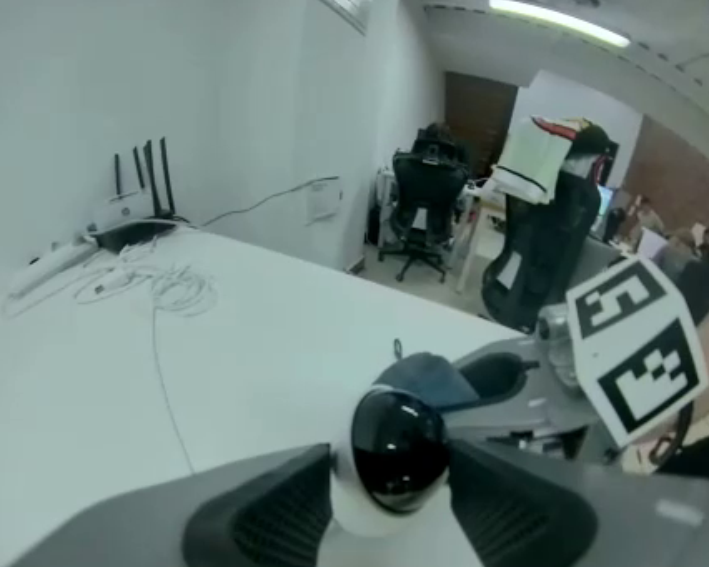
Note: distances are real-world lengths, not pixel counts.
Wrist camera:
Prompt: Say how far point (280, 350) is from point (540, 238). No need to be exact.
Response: 96 cm

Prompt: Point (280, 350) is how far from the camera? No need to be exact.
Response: 28 cm

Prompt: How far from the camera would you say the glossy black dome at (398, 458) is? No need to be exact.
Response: 9 cm

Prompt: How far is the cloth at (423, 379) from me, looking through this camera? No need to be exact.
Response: 17 cm

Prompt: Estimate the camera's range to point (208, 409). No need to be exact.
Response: 20 cm

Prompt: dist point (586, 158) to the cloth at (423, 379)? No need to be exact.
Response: 99 cm

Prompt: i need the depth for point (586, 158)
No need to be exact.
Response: 62 cm

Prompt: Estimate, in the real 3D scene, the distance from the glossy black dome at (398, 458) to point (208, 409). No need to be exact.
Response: 20 cm

